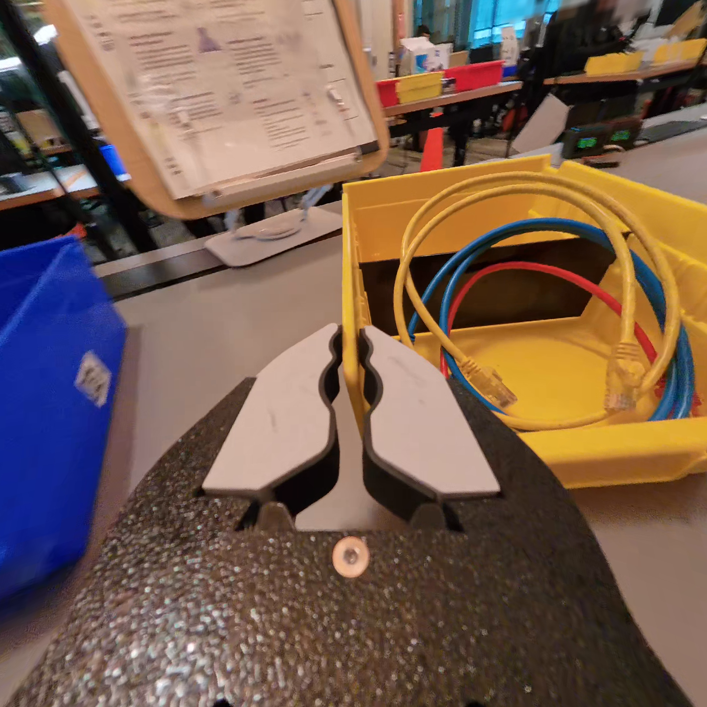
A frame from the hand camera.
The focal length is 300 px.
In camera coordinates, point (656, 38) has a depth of 2.32 m.
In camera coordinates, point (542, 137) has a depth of 2.72 m.
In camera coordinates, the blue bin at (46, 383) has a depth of 0.18 m.
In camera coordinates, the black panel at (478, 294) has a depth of 0.24 m.
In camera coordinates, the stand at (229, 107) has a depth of 0.35 m.
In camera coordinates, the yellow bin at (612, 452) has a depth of 0.12 m.
